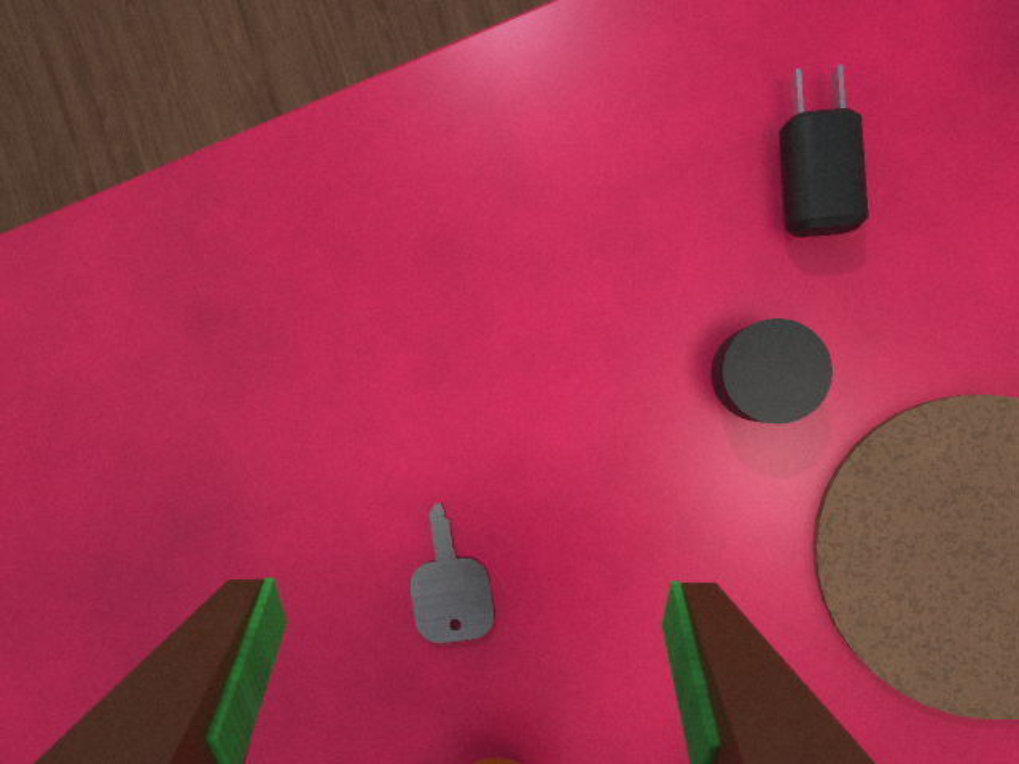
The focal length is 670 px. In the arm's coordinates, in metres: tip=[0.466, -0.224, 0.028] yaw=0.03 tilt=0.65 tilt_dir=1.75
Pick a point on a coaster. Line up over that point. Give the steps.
Coaster: pixel (930, 553)
Spot straight below the gripper: (525, 508)
Gap right in the picture ~ 0.130 m
Gap up in the picture ~ -0.011 m
Picture right, in the arm's axes = (cos(yaw), sin(yaw)) = (cos(0.03), sin(0.03)) = (1.000, 0.030)
Picture up, in the arm's axes = (-sin(yaw), cos(yaw)) = (-0.030, 1.000)
Move = gap right * picture right + gap up * picture up = 0.130 * (1.000, 0.030) + (-0.011) * (-0.030, 1.000) = (0.130, -0.007) m
New position = tip + move = (0.466, -0.224) + (0.130, -0.007) = (0.596, -0.231) m
Distance to move = sqrt(0.130**2 + (-0.007)**2) = 0.130 m
Lined up already (within 0.02 m)? 0.130 >= 0.02, so no
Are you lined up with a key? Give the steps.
Key: pixel (451, 589)
Spot straight below the gripper: (525, 508)
Gap right in the picture ~ -0.026 m
Gap up in the picture ~ -0.028 m
Picture right, in the arm's axes = (cos(yaw), sin(yaw)) = (cos(0.03), sin(0.03)) = (1.000, 0.030)
Picture up, in the arm's axes = (-sin(yaw), cos(yaw)) = (-0.030, 1.000)
Move = gap right * picture right + gap up * picture up = -0.026 * (1.000, 0.030) + (-0.028) * (-0.030, 1.000) = (-0.025, -0.029) m
New position = tip + move = (0.466, -0.224) + (-0.025, -0.029) = (0.441, -0.253) m
Distance to move = sqrt((-0.025)**2 + (-0.029)**2) = 0.038 m
Lined up (within 0.02 m)? 0.038 >= 0.02, so no
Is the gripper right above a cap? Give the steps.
Cap: pixel (773, 371)
Spot straight below the gripper: (525, 508)
Gap right in the picture ~ 0.077 m
Gap up in the picture ~ 0.047 m
Picture right, in the arm's axes = (cos(yaw), sin(yaw)) = (cos(0.03), sin(0.03)) = (1.000, 0.030)
Picture up, in the arm's axes = (-sin(yaw), cos(yaw)) = (-0.030, 1.000)
Move = gap right * picture right + gap up * picture up = 0.077 * (1.000, 0.030) + 0.047 * (-0.030, 1.000) = (0.076, 0.049) m
New position = tip + move = (0.466, -0.224) + (0.076, 0.049) = (0.542, -0.175) m
Distance to move = sqrt(0.076**2 + 0.049**2) = 0.090 m
Lined up (within 0.02 m)? 0.090 >= 0.02, so no
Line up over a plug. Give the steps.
Plug: pixel (823, 166)
Spot straight below the gripper: (525, 508)
Gap right in the picture ~ 0.093 m
Gap up in the picture ~ 0.110 m
Picture right, in the arm's axes = (cos(yaw), sin(yaw)) = (cos(0.03), sin(0.03)) = (1.000, 0.030)
Picture up, in the arm's axes = (-sin(yaw), cos(yaw)) = (-0.030, 1.000)
Move = gap right * picture right + gap up * picture up = 0.093 * (1.000, 0.030) + 0.110 * (-0.030, 1.000) = (0.090, 0.113) m
New position = tip + move = (0.466, -0.224) + (0.090, 0.113) = (0.556, -0.111) m
Distance to move = sqrt(0.090**2 + 0.113**2) = 0.144 m
Lined up already (within 0.02 m)? 0.144 >= 0.02, so no
